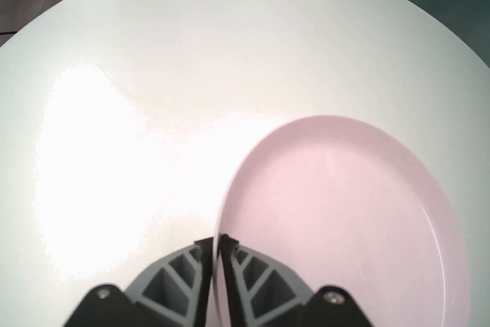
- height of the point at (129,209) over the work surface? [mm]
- It's 0 millimetres up.
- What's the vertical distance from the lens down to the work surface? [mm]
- It's 141 millimetres up.
